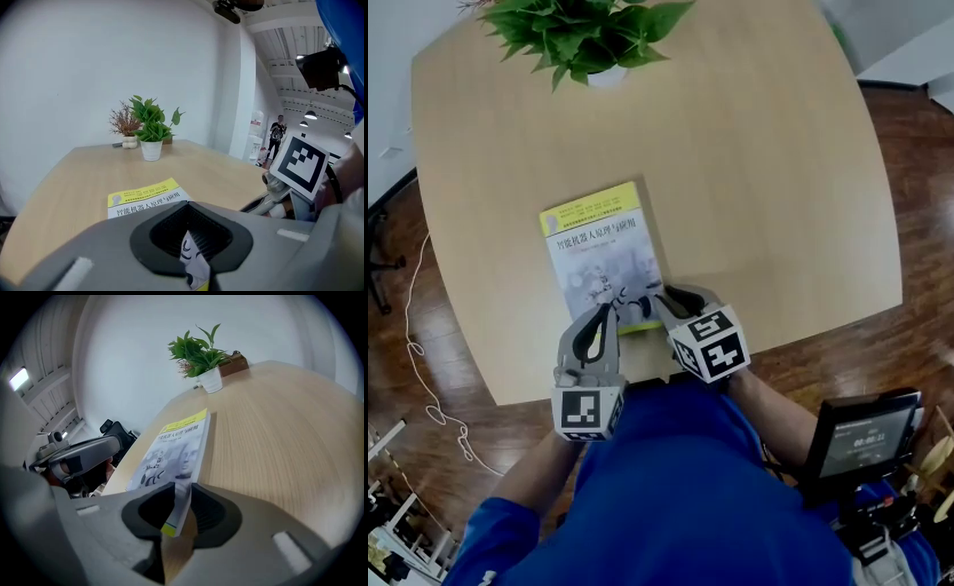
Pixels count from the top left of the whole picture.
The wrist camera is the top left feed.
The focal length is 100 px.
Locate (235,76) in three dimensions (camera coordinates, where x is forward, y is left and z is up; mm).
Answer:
(1036, -645, 857)

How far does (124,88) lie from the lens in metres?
0.648

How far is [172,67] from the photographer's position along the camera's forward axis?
2.590 ft

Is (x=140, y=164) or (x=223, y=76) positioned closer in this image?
(x=140, y=164)

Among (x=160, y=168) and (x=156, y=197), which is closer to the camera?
(x=156, y=197)

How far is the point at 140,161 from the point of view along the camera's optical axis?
0.449 metres

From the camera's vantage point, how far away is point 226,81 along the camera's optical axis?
1133 mm

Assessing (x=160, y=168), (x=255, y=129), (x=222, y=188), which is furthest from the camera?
(x=255, y=129)

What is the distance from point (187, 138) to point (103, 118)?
78.8cm

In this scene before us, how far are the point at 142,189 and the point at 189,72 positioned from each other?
1.080 meters

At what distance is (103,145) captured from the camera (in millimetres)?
640

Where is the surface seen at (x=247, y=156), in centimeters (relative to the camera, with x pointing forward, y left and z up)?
(164.4, -120.0, -18.4)

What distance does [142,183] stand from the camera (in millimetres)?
294

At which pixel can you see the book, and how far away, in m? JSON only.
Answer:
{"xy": [147, 197], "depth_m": 0.221}

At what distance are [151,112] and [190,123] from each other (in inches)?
27.81

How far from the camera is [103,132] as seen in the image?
25.58 inches

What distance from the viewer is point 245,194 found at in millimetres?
268

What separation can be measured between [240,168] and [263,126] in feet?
9.619
